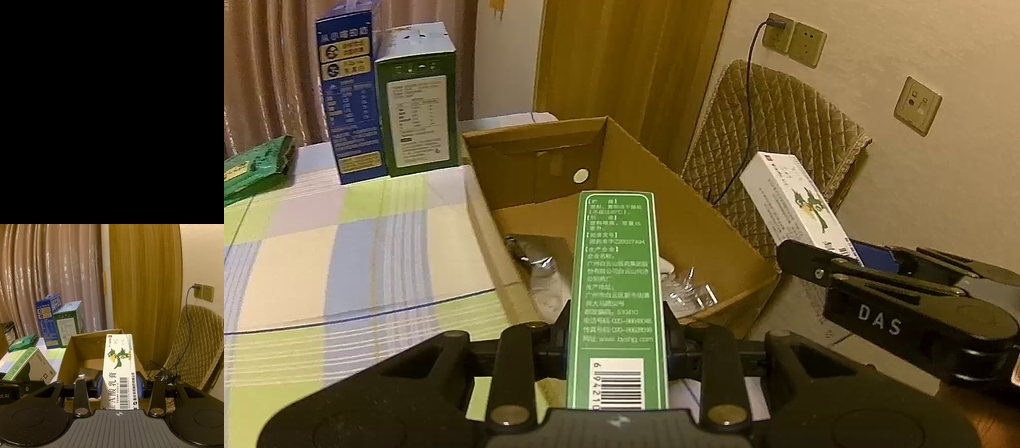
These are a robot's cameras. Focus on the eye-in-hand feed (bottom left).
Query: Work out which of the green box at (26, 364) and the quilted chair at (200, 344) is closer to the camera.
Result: the green box
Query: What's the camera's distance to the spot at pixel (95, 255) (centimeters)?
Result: around 132.4 cm
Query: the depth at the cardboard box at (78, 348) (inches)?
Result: around 21.3 in
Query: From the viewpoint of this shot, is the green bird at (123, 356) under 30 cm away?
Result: yes
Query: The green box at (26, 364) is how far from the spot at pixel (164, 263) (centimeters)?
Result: around 89.2 cm
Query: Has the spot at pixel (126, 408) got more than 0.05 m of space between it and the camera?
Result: yes
